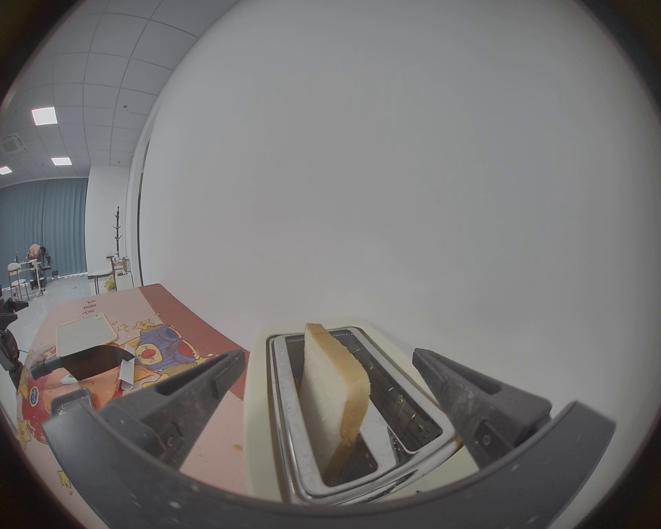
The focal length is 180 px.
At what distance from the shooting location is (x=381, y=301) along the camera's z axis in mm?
200

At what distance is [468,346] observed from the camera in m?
0.157

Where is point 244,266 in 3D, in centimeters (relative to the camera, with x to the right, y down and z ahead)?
(-16.1, 0.4, 31.3)

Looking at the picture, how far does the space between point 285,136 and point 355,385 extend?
0.318m

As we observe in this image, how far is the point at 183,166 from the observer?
45.2cm

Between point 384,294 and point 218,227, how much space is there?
36.2 centimetres

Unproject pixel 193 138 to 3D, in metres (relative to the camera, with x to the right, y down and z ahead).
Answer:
(-0.439, -0.404, 0.410)

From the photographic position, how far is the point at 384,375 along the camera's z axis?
0.399 ft

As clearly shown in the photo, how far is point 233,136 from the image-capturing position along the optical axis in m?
0.306

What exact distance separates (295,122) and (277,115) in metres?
0.053

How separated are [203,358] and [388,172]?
0.463 metres

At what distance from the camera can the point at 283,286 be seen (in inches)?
10.56

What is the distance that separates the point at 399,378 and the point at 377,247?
0.433ft

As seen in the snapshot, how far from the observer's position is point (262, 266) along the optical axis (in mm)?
287

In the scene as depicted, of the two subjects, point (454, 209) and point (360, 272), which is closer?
point (454, 209)

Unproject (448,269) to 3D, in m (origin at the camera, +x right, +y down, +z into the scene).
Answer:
(0.120, 0.006, 0.163)

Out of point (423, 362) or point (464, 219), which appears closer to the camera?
point (423, 362)

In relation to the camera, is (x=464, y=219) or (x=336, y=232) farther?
(x=336, y=232)

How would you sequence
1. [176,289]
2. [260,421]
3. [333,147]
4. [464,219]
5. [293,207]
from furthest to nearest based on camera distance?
1. [176,289]
2. [293,207]
3. [333,147]
4. [464,219]
5. [260,421]

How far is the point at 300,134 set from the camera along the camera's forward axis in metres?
0.229

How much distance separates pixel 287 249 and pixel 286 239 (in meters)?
0.014

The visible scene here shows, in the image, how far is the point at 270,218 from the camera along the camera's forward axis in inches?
10.59

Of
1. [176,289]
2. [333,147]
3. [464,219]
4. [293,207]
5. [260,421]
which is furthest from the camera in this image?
[176,289]
